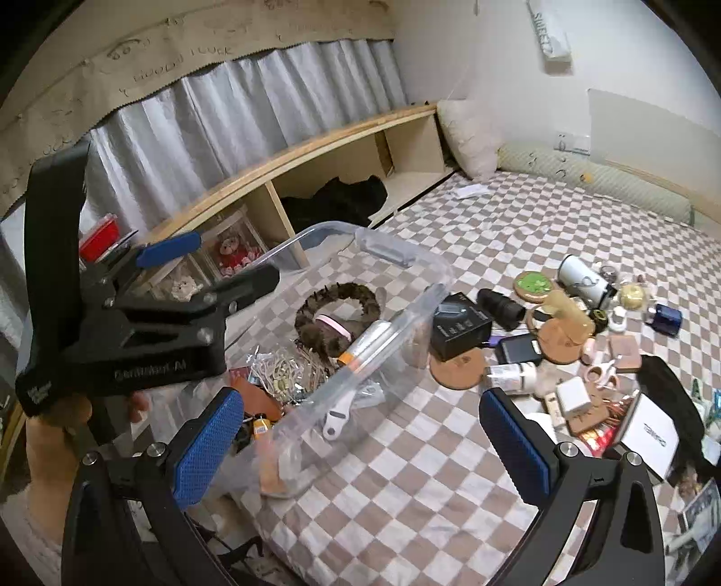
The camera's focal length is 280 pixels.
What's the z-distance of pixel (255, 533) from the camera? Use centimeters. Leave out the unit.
28.8
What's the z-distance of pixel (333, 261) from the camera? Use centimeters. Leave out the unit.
48.1
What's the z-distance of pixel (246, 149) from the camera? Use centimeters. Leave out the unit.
71.4
